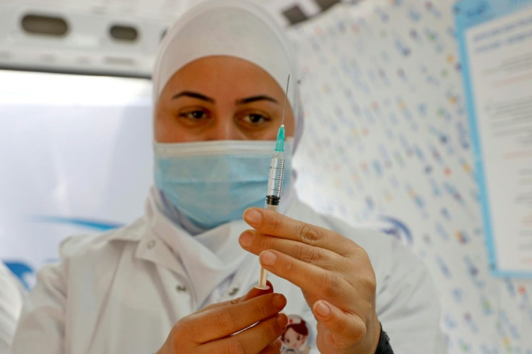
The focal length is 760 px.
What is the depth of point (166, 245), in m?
0.77
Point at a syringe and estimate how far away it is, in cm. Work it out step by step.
Location: (275, 180)
Edge pixels: (261, 288), (288, 74)
Size in pixels = sqrt((288 - 261)^2 + (288 - 74)^2) = 216 px
Actual size ≈ 16.9 cm
Depth = focal length * actual size / size in pixels = 760 * 16.9 / 216 = 59.5 cm
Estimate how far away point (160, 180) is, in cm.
77.7
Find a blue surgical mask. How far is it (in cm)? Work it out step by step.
Location: (216, 177)
Edge pixels: (155, 183), (290, 171)
Size in pixels = sqrt((290 - 155)^2 + (183 - 171)^2) = 136 px
Actual size ≈ 13.4 cm
Depth = focal length * actual size / size in pixels = 760 * 13.4 / 136 = 74.9 cm
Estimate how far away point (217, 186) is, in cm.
74.7
